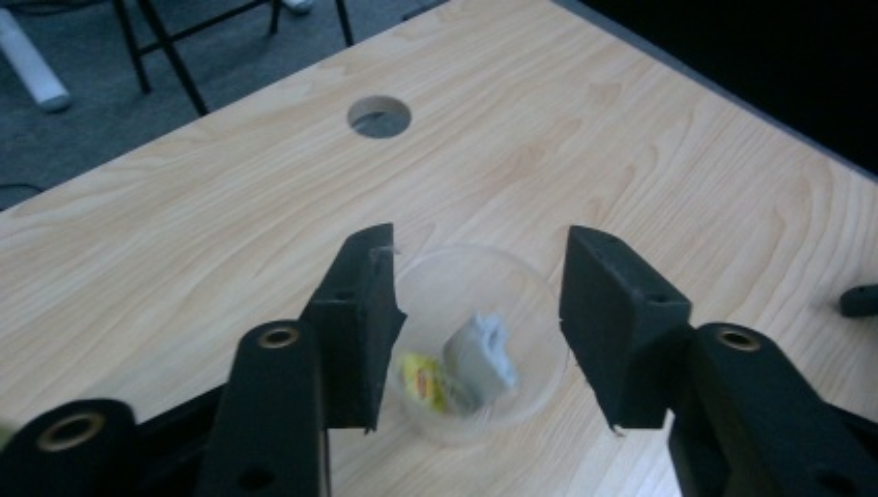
Question: I'm curious how wide the yellow tag @ (421,367) is.
Answer: approx. 1.8 centimetres

Question: The yellow tag @ (421,367) length?
Answer: approx. 2.5 centimetres

Question: Out of the small white scrap @ (479,367) and the yellow tag @ (421,367), which one is the farther away?
Answer: the yellow tag

